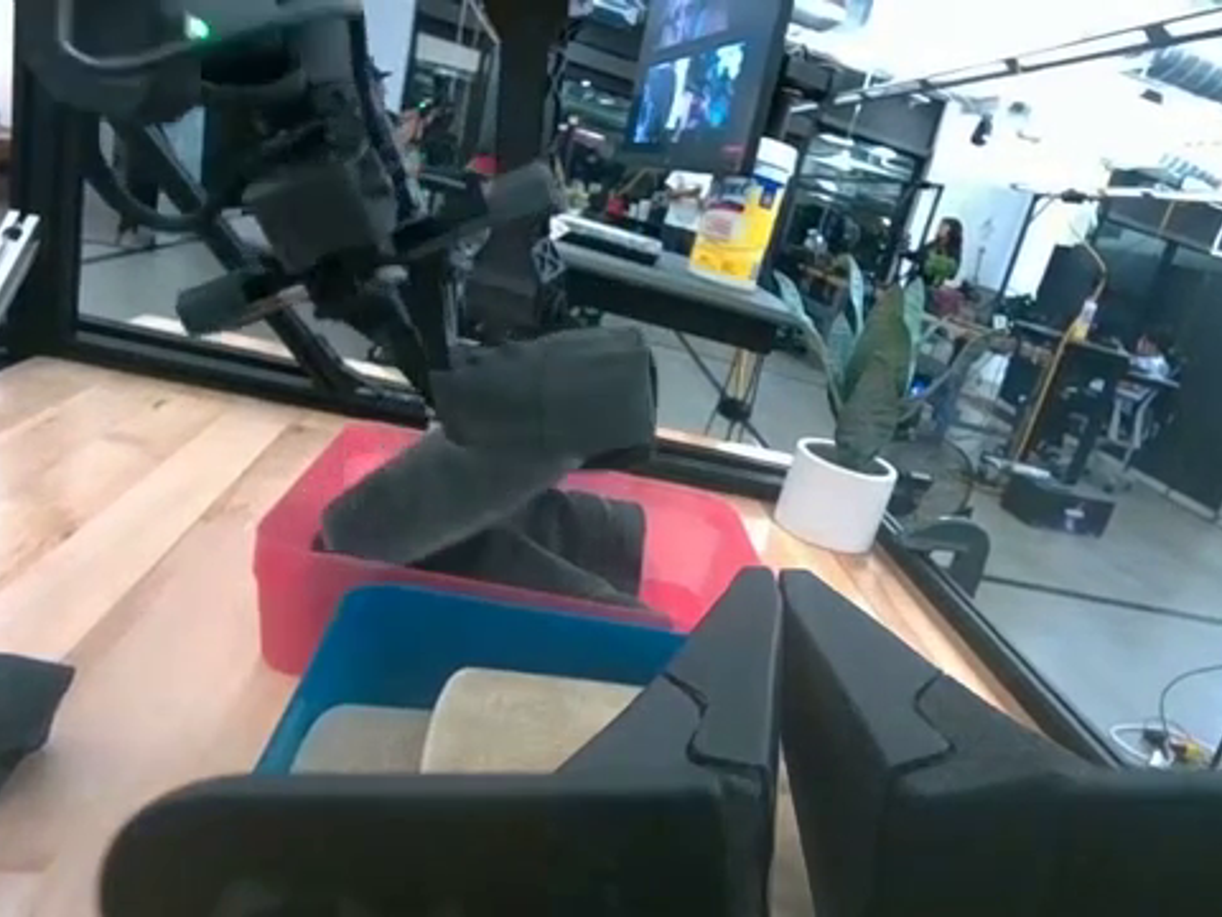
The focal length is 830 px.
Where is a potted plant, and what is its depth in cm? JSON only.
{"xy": [843, 480], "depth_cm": 71.4}
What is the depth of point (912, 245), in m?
4.685
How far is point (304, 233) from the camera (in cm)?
33.8
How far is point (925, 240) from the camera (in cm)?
464.7
